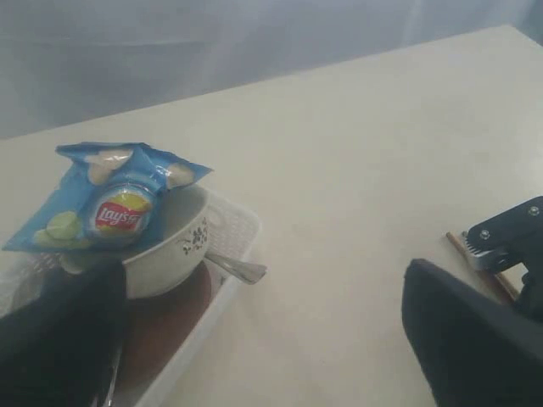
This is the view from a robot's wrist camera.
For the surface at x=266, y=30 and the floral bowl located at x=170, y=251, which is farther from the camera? The surface at x=266, y=30, it's more distant.
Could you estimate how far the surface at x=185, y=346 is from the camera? 13.1 inches, roughly.
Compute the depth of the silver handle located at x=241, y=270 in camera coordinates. Maybe 13.8 inches.
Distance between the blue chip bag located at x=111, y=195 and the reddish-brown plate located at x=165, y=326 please Around 4.6 inches.
